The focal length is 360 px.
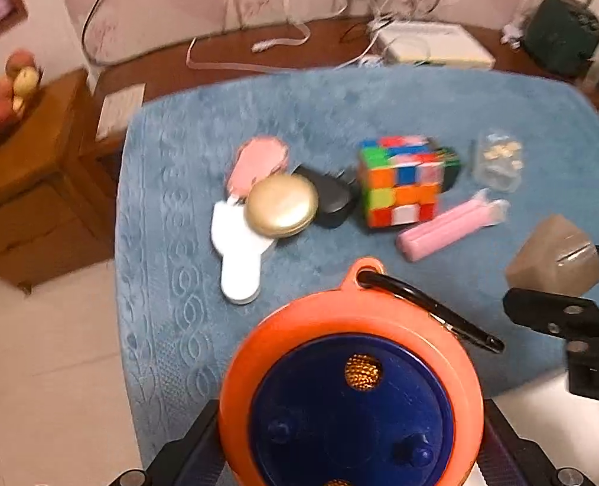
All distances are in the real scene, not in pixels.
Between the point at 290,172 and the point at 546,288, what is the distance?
0.242 meters

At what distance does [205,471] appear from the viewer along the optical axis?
8.0cm

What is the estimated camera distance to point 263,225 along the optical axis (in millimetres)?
271

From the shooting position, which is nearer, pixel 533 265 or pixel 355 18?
pixel 533 265

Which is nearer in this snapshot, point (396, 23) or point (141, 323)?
point (141, 323)

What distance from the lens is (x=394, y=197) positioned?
0.267 metres

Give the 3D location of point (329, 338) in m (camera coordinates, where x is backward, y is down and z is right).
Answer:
(-0.086, 0.023, 0.007)

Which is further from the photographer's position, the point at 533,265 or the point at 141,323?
the point at 141,323

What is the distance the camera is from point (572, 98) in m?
0.418

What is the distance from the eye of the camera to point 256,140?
33.2 cm

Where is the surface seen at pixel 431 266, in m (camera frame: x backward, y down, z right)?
(-0.285, 0.018, 0.109)

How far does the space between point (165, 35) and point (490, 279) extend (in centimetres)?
112.3

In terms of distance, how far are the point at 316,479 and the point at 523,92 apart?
530 mm

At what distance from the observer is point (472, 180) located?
32.9cm

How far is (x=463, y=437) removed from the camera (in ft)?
0.248

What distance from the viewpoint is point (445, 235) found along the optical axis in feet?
0.920

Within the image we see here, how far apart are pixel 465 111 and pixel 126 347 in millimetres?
424
